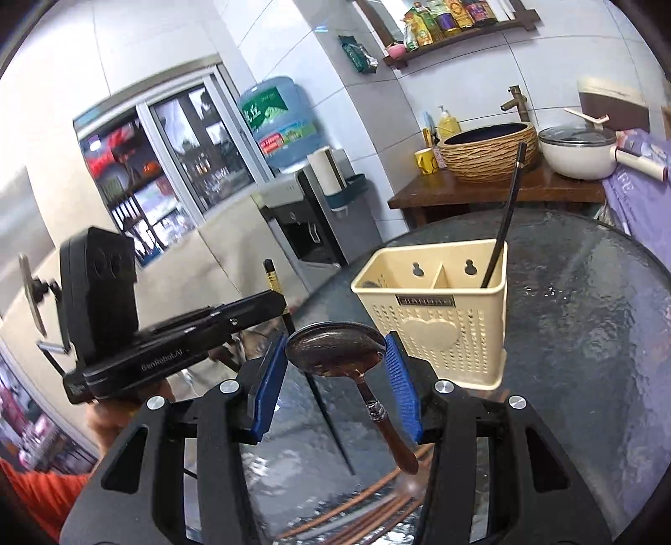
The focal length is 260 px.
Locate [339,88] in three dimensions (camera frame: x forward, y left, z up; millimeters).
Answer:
(822, -16, 707)

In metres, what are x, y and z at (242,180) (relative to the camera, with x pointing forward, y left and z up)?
(1.166, 0.458, 0.447)

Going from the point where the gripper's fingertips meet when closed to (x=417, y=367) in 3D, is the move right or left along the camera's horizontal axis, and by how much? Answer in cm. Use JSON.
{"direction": "right", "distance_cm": 2.9}

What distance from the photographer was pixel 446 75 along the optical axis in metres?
0.825

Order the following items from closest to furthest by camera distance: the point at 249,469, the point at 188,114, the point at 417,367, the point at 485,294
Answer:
the point at 417,367
the point at 485,294
the point at 249,469
the point at 188,114

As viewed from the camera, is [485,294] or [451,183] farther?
[451,183]

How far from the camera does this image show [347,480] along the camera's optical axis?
0.216 meters

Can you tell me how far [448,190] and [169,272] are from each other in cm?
113.2

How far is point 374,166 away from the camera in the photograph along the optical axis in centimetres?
98.4

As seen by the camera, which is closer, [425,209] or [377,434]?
[377,434]

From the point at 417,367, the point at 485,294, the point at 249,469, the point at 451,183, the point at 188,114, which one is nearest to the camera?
the point at 417,367

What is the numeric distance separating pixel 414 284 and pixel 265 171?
1.141 meters

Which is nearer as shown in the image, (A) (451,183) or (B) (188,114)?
(A) (451,183)

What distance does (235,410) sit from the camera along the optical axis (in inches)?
2.74

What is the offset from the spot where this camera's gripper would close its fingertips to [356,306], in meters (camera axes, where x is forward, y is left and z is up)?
(0.369, -0.040, -0.033)

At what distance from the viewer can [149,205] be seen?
976 millimetres

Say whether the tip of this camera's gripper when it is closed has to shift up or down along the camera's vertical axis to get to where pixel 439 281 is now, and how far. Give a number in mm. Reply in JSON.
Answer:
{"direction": "up", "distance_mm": 25}

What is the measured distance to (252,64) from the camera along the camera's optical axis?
0.978 meters

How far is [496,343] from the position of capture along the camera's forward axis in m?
0.192

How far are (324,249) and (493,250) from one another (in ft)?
3.138

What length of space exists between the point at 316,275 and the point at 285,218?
0.316 metres

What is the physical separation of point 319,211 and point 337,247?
0.173 meters

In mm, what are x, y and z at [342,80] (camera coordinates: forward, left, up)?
(794, -29, 731)

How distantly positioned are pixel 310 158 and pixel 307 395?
31.10 inches

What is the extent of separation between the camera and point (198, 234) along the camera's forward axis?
1005mm

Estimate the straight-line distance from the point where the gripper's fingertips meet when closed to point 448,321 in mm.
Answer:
123

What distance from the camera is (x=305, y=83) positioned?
89.5 cm
